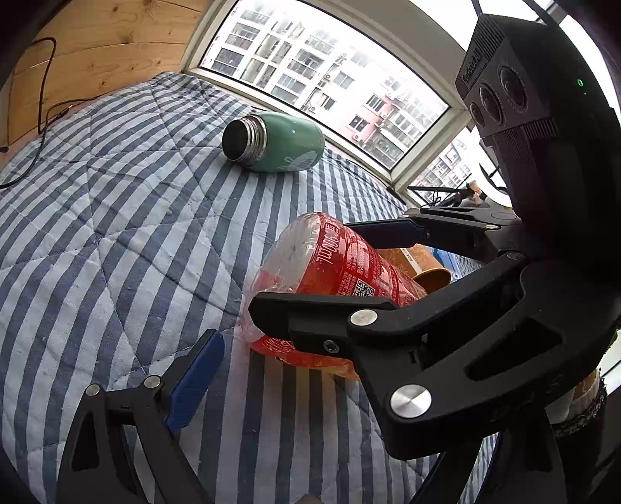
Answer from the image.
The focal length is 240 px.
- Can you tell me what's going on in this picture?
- Black gripper jaws are around a bottle on a blue and white striped quilted cloth, with a green flask lying near a window that looks out on apartment buildings.
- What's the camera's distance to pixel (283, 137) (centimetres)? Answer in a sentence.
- The camera sees pixel (283, 137) at a depth of 23.4 cm.
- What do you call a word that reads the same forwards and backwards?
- It's called a palindrome.
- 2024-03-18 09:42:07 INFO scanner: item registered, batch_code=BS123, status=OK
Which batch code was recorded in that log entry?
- The batch code recorded was BS123.
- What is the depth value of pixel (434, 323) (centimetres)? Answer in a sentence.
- Along the camera's viewing axis, pixel (434, 323) is 5.2 cm out.
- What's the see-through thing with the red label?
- A plastic bottle.
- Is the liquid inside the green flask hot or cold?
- I can't tell the temperature of anything inside the flask from a photo.
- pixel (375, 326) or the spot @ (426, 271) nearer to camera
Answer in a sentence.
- Between pixel (375, 326) and the spot @ (426, 271), the lens is nearest to pixel (375, 326).
